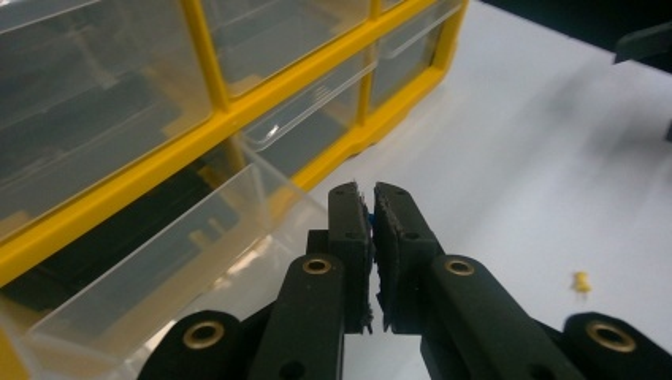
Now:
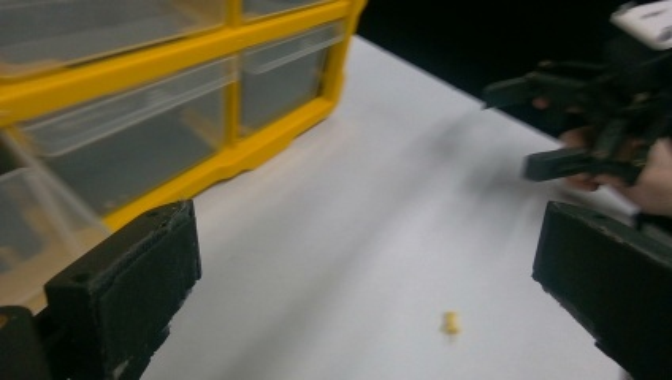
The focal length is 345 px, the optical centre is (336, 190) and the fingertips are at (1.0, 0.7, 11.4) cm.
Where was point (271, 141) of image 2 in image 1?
[393, 116]
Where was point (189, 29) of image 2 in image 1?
[341, 28]
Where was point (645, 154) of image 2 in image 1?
out of view
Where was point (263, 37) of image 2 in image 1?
[396, 22]
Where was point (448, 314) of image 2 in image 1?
[578, 273]
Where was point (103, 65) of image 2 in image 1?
[287, 74]
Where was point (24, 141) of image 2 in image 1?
[245, 142]
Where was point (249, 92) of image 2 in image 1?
[378, 74]
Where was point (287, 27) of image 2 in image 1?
[415, 8]
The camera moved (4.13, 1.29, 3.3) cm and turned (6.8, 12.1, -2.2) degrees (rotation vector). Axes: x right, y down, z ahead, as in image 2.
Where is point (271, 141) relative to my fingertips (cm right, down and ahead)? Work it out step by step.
In image 1: (393, 116)
Lens distortion: small
Without the rotation = (393, 116) rotated by (-6.8, -12.1, 2.2) degrees = (321, 160)
Parallax in x = 321 - 271 = 50 px
Pixels from centre = 321 - 336 = -15 px
Depth = (focal length · move right - pixels from centre · move ahead) / parallax = (345 · 4.13 - (-15) · 3.3) / 50 = (1424.85 - (-49.5)) / 50 = 1474.35 / 50 = 29.5 cm
Right of the camera = (x - centre x) · depth / focal length = (271 - 336) · 29.5 / 345 = -5.6 cm
Down from the camera = (y - centre y) · depth / focal length = (141 - 190) · 29.5 / 345 = -4.2 cm
From the fingertips = (right, down, depth) - fingertips = (-5.6, -4.2, 29.5) - (1.0, 0.7, 11.4) = (-6.6, -4.9, 18.1) cm
Would closing now pinch that exact spot? no
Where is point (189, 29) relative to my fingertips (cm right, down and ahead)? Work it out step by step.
In image 1: (341, 28)
Lens distortion: small
Without the rotation = (341, 28) rotated by (-6.8, -12.1, 2.2) degrees = (274, 72)
Parallax in x = 274 - 189 = 85 px
Pixels from centre = 274 - 336 = -62 px
Depth = (focal length · move right - pixels from centre · move ahead) / parallax = (345 · 4.13 - (-62) · 3.3) / 85 = (1424.85 - (-204.6)) / 85 = 1629.45 / 85 = 19.2 cm
Right of the camera = (x - centre x) · depth / focal length = (189 - 336) · 19.2 / 345 = -8.2 cm
Down from the camera = (y - centre y) · depth / focal length = (29 - 190) · 19.2 / 345 = -9.0 cm
From the fingertips = (right, down, depth) - fingertips = (-8.2, -9.0, 19.2) - (1.0, 0.7, 11.4) = (-9.2, -9.7, 7.8) cm
Would closing now pinch that exact spot? no
